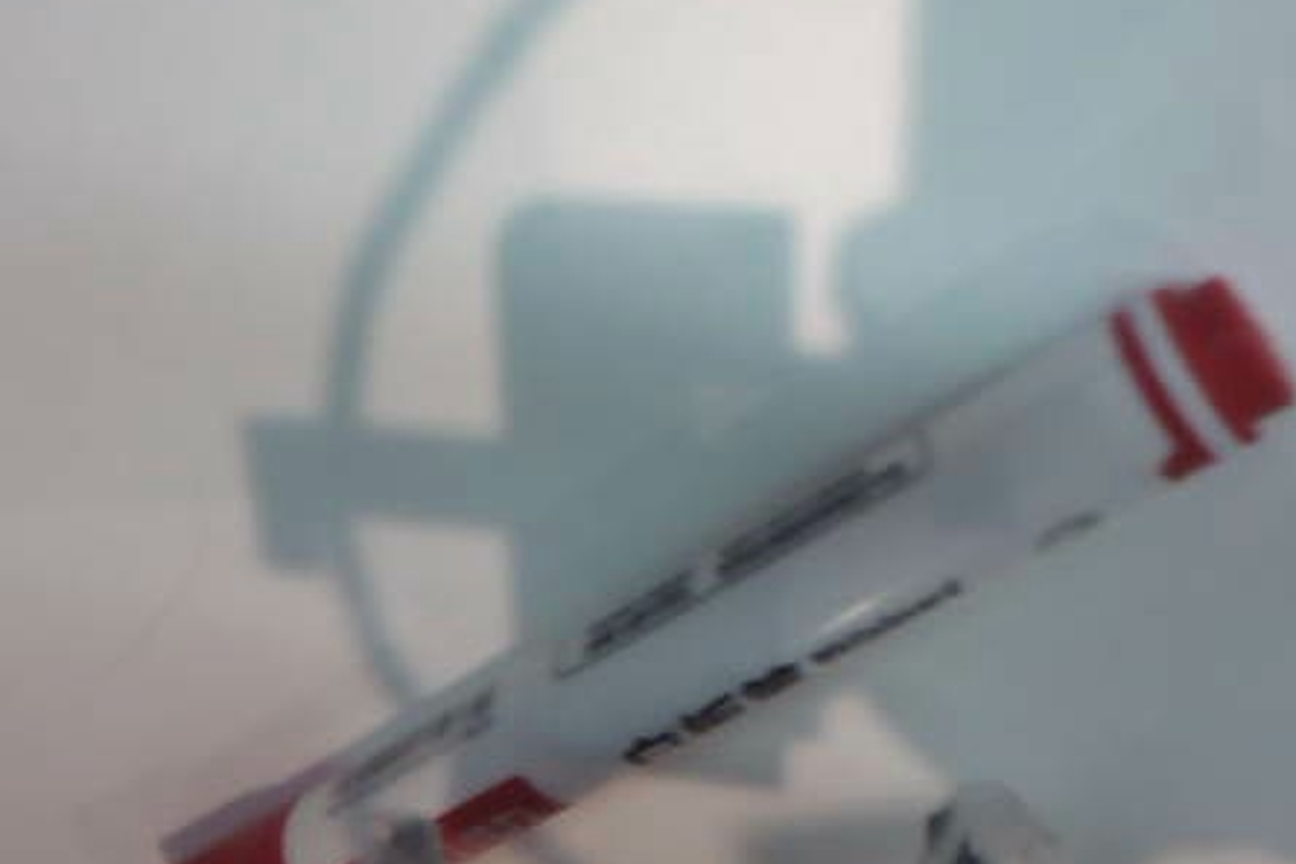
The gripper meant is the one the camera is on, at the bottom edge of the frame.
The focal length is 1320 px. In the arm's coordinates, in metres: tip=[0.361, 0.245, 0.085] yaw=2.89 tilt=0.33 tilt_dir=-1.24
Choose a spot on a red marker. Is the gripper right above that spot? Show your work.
Red marker: pixel (690, 640)
Where the gripper would land: (771, 639)
Gap right in the picture ≈ -0.008 m
Gap up in the picture ≈ -0.002 m
Picture right, in the arm's axes = (cos(yaw), sin(yaw)) = (cos(2.89), sin(2.89)) = (-0.969, 0.249)
Picture up, in the arm's axes = (-sin(yaw), cos(yaw)) = (-0.249, -0.969)
Move = gap right × picture right + gap up × picture up = -0.008 × (-0.969, 0.249) + (-0.002) × (-0.249, -0.969) = (0.008, 0.000) m
New position = tip + move = (0.361, 0.245) + (0.008, 0.000) = (0.369, 0.245) m
Length of the move = √(0.008² + 0.000²) = 0.008 m
Lined up (within 0.02 m)? 0.008 < 0.02, so yes
